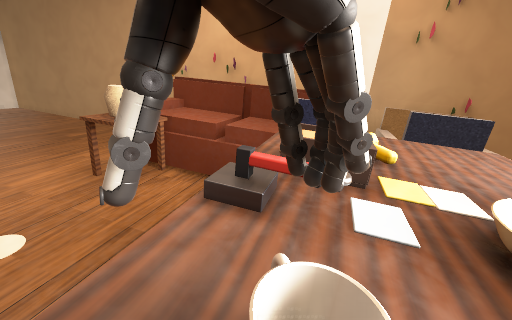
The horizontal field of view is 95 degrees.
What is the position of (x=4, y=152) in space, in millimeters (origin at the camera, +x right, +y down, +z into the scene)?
(-2689, -80, 2496)

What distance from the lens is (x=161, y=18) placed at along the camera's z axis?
137 millimetres

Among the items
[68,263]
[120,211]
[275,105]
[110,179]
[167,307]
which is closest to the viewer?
[110,179]

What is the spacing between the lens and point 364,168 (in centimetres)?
17.2

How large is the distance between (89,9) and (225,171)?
4.546 meters

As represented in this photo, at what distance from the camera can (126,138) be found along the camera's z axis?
14.9cm

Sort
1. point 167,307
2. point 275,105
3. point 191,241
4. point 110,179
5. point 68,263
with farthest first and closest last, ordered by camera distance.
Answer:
point 68,263 > point 191,241 > point 167,307 > point 275,105 > point 110,179

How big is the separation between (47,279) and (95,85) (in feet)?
12.343

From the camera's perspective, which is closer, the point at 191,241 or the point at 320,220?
the point at 191,241

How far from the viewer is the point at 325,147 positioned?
211 millimetres

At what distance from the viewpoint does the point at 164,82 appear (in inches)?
5.88

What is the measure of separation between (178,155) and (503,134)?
10.977ft

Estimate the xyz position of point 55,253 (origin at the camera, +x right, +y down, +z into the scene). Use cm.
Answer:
(-108.6, 50.6, 126.4)

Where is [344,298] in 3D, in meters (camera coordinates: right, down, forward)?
(0.068, 0.107, 0.180)

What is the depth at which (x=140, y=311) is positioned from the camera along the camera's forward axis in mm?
234

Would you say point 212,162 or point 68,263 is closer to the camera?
point 68,263

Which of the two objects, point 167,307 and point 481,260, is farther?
point 481,260

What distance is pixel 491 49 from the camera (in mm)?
2253

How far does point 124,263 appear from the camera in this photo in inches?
11.39

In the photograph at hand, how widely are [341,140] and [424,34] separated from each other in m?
3.042

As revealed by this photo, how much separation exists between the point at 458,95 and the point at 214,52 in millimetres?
2840

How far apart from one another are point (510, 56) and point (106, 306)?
344.7 centimetres

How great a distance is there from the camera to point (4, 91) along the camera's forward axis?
4468mm
